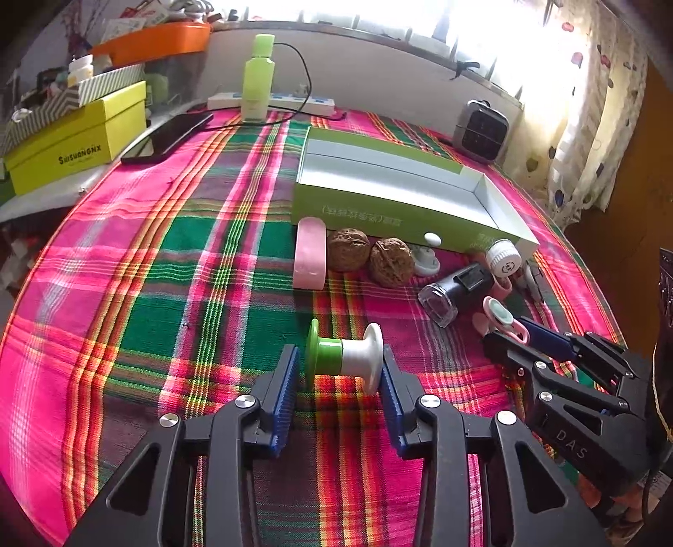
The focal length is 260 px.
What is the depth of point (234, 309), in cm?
13.8
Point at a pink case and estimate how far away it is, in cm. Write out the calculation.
Location: (310, 259)
Edges: (294, 252), (326, 254)
Apparent size = √((326 − 294)² + (254 − 252)²) = 32 px
True size ≈ 1.8 cm
Depth = focal length × true size / apparent size = 260 × 1.8 / 32 = 14.6 cm
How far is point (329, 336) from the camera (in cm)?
14.0
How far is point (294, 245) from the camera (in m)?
0.18
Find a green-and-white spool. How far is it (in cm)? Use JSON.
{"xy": [342, 358], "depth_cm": 10.6}
